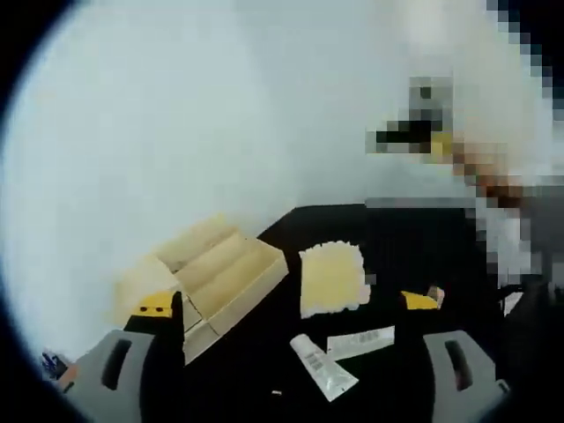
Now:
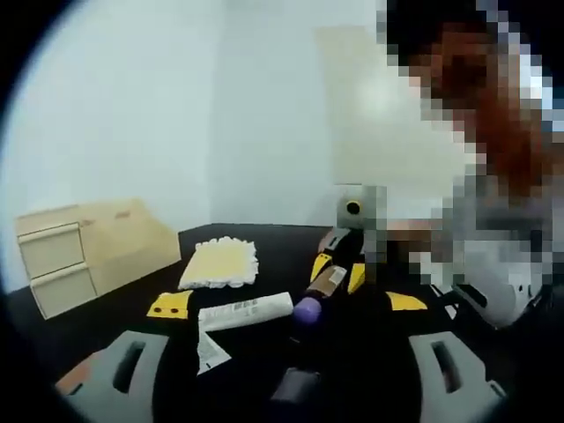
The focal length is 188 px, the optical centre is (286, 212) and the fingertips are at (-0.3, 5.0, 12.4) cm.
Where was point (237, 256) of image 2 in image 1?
[346, 268]
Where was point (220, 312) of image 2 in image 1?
[347, 343]
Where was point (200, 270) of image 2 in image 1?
[316, 293]
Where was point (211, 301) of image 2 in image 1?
[335, 328]
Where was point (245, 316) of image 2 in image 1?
[370, 347]
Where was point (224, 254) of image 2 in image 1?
[332, 265]
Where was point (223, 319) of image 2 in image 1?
[351, 350]
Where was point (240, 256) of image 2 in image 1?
[349, 266]
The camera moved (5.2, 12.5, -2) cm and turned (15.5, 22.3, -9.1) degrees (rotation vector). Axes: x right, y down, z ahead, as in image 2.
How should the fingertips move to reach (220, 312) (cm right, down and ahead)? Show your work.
Match in image 1: (347, 343)
Lens distortion: too large to triangulate
Estimated depth ≈ 18.0 cm
Right of the camera ≈ -7.3 cm
Down from the camera ≈ 11.3 cm
Offset = (right, down, depth) - fingertips = (-7.3, 11.3, 18.0) - (-0.3, 5.0, 12.4) = (-7.0, 6.3, 5.6) cm
If I closed now, would that point be between the fingertips? no
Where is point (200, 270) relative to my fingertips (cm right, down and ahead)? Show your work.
Match in image 1: (316, 293)
Lens distortion: large, but it mostly cancels out here
Without the rotation = (316, 293) rotated by (-15.5, -22.3, 9.1) degrees = (219, 366)
Parallax in y = 366 - 270 = 96 px
Pixels from centre = 366 - 212 = 154 px
Depth = (focal length · move down - pixels from centre · move ahead) / parallax = (188 · 12.5 - 154 · (-2)) / 96 = (2350 - (-308)) / 96 = 2658 / 96 = 27.7 cm
Right of the camera ≈ -14.2 cm
Down from the camera ≈ 9.6 cm
Offset = (right, down, depth) - fingertips = (-14.2, 9.6, 27.7) - (-0.3, 5.0, 12.4) = (-13.9, 4.6, 15.3) cm
If I closed now, would that point be between the fingertips? no
